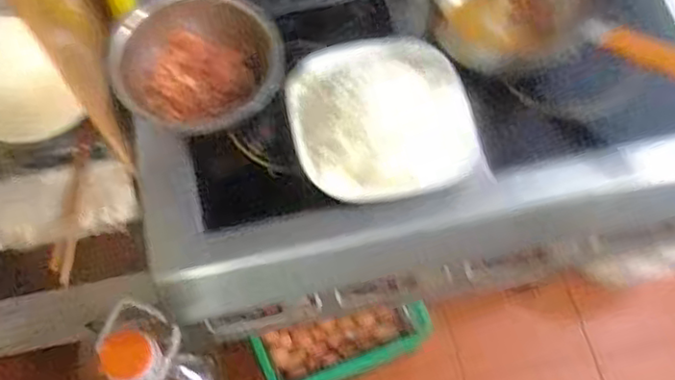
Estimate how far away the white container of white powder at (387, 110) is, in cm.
77.9
